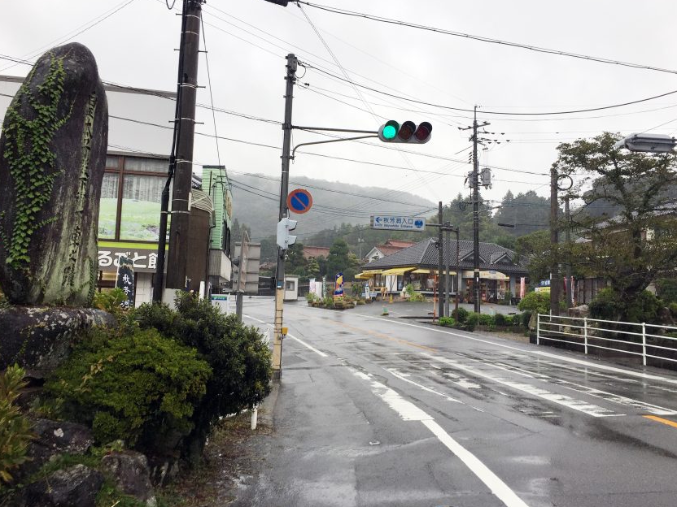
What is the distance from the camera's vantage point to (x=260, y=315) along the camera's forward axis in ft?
116

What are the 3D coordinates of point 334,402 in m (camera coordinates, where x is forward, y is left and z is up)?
(9.77, 0.08, -2.81)

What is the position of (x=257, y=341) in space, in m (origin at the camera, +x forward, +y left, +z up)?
(6.06, 0.94, -1.03)

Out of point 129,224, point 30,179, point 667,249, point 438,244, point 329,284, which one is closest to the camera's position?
point 30,179

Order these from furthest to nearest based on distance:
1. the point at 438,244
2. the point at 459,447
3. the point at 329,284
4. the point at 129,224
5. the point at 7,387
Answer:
the point at 329,284, the point at 438,244, the point at 129,224, the point at 459,447, the point at 7,387

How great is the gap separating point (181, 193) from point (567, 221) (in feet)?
58.9

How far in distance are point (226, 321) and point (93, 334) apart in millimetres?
1340

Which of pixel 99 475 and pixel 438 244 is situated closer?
pixel 99 475

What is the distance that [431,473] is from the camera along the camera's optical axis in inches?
218

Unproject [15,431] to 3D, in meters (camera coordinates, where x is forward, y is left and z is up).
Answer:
(3.34, 2.07, -1.14)

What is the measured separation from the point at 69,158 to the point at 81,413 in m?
2.63

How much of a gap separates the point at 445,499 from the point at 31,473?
3444mm

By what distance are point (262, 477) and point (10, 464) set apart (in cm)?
293

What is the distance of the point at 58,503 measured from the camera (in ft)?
11.4

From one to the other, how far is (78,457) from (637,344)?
56.9 feet

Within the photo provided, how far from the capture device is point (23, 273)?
495cm

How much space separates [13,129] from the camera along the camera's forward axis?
5014 millimetres

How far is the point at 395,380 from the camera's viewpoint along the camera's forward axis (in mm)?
11880

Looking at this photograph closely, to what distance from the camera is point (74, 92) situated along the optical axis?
5456 mm

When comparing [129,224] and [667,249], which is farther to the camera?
[129,224]

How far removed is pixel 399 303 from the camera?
4930 cm

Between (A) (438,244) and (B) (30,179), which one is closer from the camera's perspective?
(B) (30,179)

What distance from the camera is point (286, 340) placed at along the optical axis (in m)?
21.9
